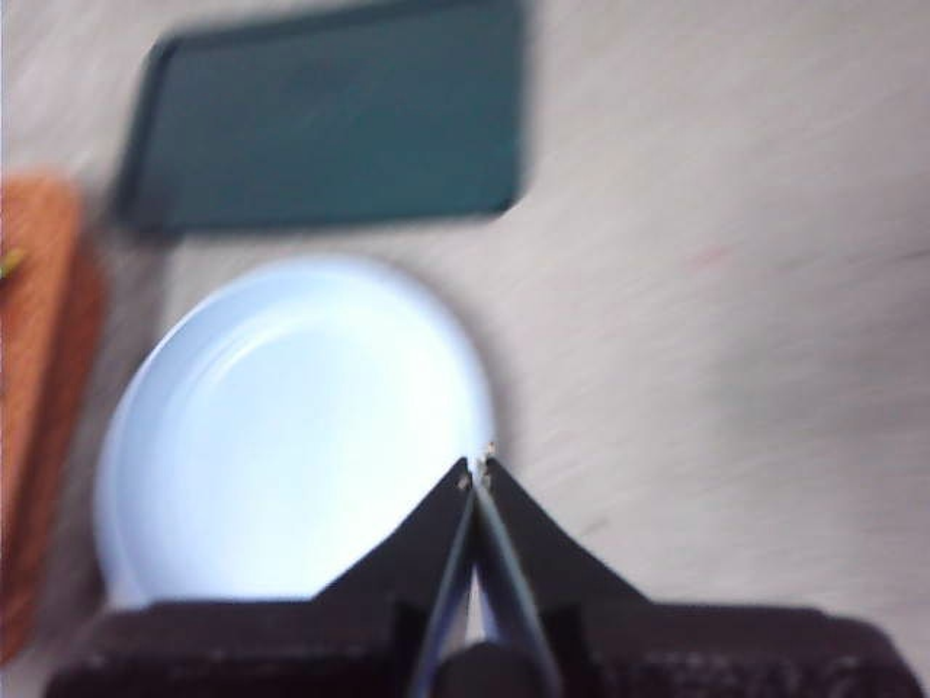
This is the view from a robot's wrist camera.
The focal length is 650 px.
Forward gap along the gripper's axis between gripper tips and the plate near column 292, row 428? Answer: It's 20.4cm.
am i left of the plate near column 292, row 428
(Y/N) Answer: N
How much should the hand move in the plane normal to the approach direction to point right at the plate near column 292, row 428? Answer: You'd move 9.8cm to the left and 9.4cm down.
